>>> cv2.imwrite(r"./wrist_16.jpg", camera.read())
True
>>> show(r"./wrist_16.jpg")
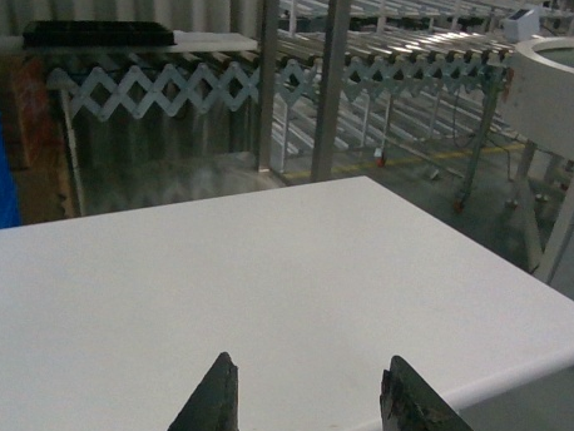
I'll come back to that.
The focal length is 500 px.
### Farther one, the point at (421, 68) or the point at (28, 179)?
the point at (421, 68)

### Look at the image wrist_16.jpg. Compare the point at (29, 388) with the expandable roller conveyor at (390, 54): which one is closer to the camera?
the point at (29, 388)

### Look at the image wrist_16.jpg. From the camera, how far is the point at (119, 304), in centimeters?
54.2 cm

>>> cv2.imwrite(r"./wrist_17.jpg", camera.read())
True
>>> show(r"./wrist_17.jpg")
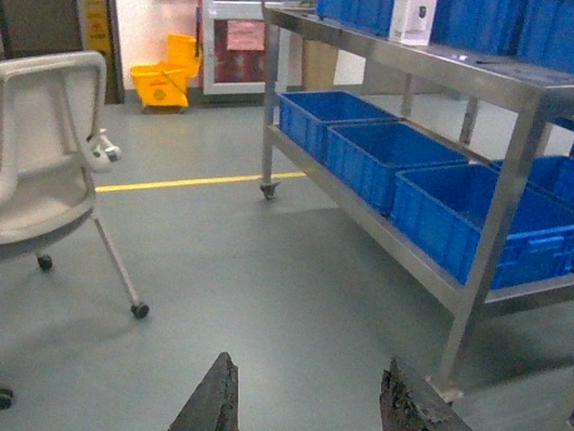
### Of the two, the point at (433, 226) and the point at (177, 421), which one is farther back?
the point at (433, 226)

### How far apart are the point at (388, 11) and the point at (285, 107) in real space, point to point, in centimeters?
71.6 cm

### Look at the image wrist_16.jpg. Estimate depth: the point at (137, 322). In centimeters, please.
51.6 cm

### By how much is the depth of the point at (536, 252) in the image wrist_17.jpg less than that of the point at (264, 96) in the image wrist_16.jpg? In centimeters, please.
30.0 cm

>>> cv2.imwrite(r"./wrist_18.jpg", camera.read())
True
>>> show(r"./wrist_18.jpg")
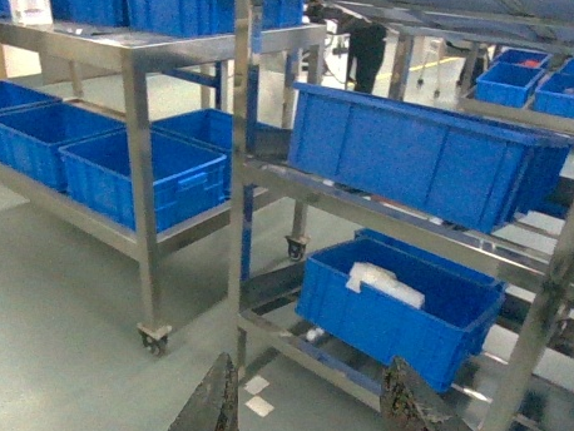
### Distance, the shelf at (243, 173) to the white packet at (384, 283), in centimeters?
41.0 cm

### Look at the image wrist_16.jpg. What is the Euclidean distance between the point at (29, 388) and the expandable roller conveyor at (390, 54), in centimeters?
193.9 cm

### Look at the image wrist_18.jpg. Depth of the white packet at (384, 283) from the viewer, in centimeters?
116.5 cm

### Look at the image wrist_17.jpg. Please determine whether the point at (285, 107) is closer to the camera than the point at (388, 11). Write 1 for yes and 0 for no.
0

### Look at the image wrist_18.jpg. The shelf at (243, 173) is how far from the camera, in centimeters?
112.3 cm

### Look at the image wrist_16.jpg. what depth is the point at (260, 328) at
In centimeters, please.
52.7 cm

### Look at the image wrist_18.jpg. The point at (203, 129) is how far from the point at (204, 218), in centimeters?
59.4 cm

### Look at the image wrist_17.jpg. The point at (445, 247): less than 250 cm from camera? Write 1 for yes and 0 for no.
1

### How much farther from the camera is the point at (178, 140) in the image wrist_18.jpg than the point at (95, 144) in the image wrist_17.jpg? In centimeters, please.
32.8 cm

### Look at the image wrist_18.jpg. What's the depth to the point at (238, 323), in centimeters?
130.3 cm

